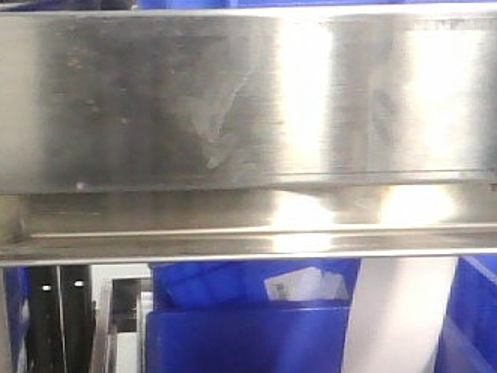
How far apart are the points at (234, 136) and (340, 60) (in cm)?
4.9
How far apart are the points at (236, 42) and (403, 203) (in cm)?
11.1
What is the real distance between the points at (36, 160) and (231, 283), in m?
0.683
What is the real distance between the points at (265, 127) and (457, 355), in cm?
62.0
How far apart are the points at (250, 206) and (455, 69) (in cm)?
10.0
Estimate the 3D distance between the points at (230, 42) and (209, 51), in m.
0.009
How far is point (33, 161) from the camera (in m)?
0.286
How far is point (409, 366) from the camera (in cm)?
86.5
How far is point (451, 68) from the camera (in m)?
0.283
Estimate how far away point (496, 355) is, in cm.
101.2
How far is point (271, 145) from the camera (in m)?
0.287
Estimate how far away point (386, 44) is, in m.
0.279
